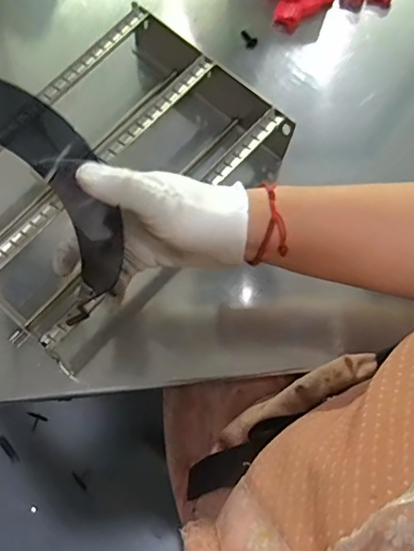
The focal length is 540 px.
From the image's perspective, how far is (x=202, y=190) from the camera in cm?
35.8

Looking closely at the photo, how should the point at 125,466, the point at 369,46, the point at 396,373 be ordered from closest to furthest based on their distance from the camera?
the point at 396,373 → the point at 369,46 → the point at 125,466

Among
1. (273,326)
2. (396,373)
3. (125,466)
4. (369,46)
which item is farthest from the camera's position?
(125,466)

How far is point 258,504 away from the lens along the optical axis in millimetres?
273

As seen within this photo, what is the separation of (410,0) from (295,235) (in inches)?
17.27

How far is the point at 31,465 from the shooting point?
1186 mm

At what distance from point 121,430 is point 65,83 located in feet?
2.878

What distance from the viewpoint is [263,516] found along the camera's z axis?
0.263 m

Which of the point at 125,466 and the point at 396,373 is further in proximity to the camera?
the point at 125,466

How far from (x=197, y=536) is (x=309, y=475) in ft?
0.235

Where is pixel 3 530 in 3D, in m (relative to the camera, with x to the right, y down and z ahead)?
(-0.479, 0.604, 1.171)

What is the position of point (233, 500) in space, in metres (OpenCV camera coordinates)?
(0.014, 0.127, 0.295)

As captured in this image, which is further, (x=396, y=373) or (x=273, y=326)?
(x=273, y=326)

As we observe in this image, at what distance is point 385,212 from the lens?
378 millimetres

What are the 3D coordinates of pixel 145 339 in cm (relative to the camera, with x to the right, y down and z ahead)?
(-7.8, 8.2, 66.4)

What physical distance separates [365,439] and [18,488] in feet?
3.886

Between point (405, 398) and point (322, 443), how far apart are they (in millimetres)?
46

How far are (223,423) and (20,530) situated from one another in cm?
93.2

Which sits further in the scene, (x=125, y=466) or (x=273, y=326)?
(x=125, y=466)

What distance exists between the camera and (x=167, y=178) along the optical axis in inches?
13.87

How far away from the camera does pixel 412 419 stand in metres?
0.265

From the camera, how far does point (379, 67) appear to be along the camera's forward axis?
702mm

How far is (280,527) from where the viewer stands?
0.820ft
